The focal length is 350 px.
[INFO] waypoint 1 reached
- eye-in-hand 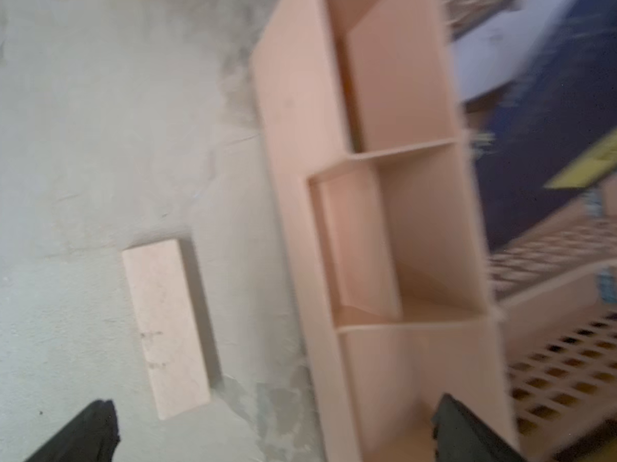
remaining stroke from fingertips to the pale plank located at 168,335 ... 84 mm.
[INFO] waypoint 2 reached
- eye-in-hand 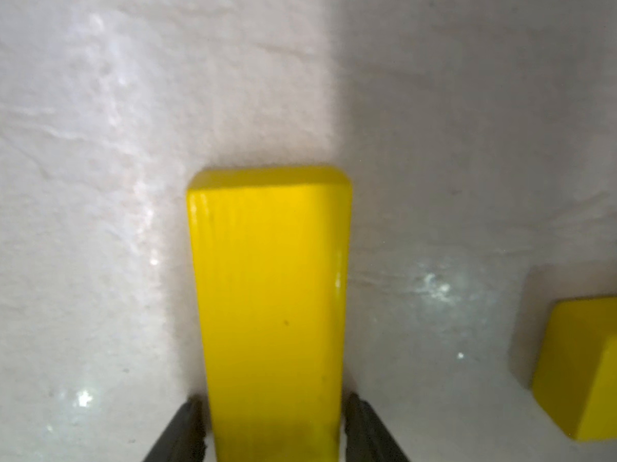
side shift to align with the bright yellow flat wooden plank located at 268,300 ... Left 2 mm.
